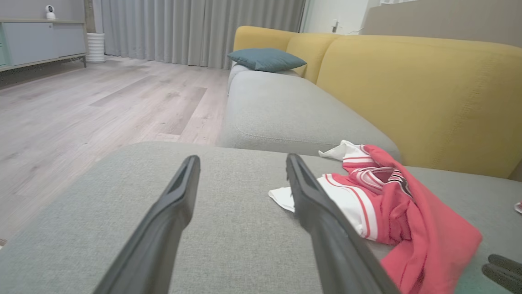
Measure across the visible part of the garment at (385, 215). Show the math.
Real size ≈ 20.4 cm
Edge pixels: (336, 173), (459, 278)
Size in pixels = √((459 - 336)² + (278 - 173)²) = 162 px
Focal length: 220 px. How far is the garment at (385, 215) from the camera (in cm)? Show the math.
Distance from the camera = focal length · real size / size in pixels = 220 · 20.4 / 162 = 27.7 cm
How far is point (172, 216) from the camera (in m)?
0.073
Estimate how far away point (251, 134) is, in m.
0.649
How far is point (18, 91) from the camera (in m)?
1.615
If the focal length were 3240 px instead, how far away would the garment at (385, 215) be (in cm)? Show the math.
Distance from the camera = focal length · real size / size in pixels = 3240 · 20.4 / 162 = 408.0 cm
